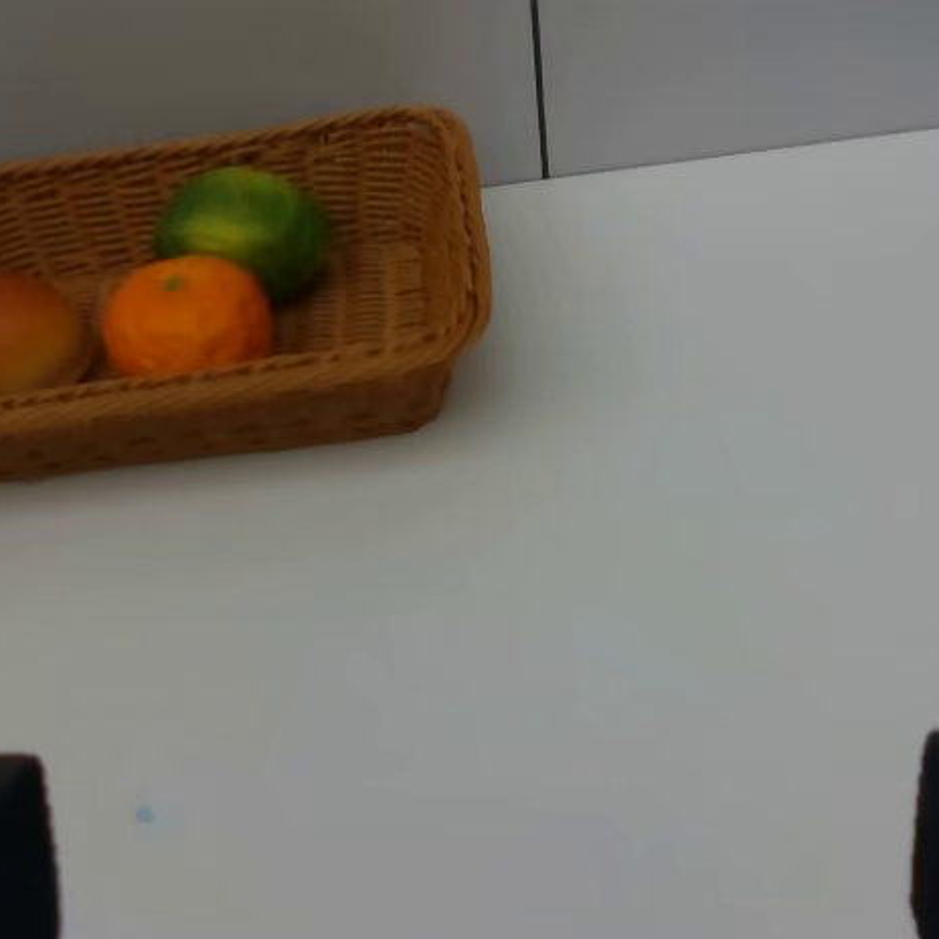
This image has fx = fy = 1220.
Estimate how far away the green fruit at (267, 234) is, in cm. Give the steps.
Real span ≈ 7.5 cm
Opposite edges: (173, 200), (325, 255)
Span in pixels = √((325 - 173)² + (255 - 200)²) = 162 px
Distance = focal length · real span / span in pixels = 1220 · 7.5 / 162 = 56.5 cm
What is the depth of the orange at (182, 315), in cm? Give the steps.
Real span ≈ 7.3 cm
Opposite edges: (102, 329), (267, 301)
Span in pixels = √((267 - 102)² + (329 - 301)²) = 167 px
Distance = focal length · real span / span in pixels = 1220 · 7.3 / 167 = 53.3 cm
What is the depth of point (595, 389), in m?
0.55
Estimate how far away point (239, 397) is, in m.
0.48
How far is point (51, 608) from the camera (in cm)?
50.7
